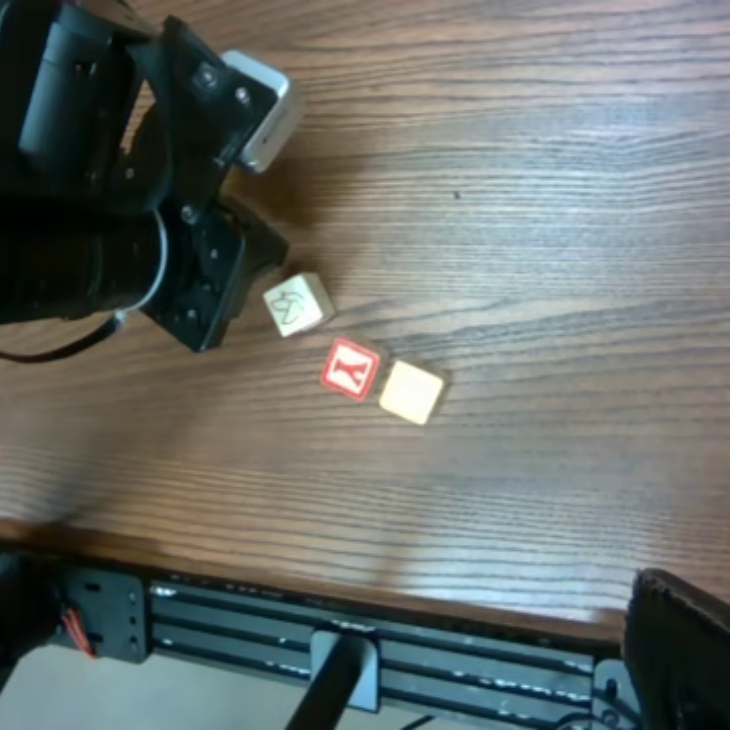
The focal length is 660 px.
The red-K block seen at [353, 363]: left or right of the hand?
right
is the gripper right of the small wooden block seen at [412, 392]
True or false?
False.
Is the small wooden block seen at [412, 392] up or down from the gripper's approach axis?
down
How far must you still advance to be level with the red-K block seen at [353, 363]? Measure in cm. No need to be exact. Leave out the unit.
29
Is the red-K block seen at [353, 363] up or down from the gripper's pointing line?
down
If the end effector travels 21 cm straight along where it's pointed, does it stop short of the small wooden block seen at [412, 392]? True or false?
True.
